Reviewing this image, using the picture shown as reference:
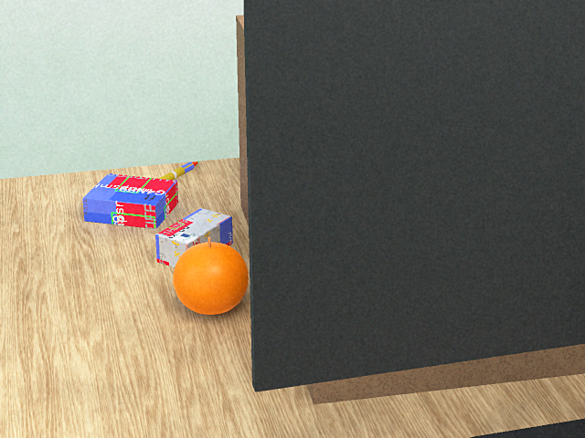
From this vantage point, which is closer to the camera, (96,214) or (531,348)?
(531,348)

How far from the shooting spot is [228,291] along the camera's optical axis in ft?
3.391

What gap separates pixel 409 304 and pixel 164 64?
1022mm

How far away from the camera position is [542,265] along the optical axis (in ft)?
2.345

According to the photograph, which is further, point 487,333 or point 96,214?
point 96,214

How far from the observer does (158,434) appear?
2.934 ft

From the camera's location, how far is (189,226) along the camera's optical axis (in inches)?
45.79

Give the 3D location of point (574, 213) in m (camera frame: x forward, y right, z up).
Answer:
(0.705, 0.175, 0.003)

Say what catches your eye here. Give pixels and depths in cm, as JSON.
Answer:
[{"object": "box", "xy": [192, 234], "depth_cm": 114.6}]

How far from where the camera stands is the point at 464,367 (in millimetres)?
944

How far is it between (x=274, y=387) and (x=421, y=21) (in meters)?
0.241

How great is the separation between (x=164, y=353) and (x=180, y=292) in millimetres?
65

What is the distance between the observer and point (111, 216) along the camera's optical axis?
123.9cm

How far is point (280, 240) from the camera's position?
0.660 m

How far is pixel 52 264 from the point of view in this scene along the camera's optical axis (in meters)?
1.159

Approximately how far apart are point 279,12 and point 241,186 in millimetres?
667

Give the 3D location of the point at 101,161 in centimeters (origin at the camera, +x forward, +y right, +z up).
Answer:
(169.2, -28.3, 8.5)

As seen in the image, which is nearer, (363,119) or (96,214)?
(363,119)
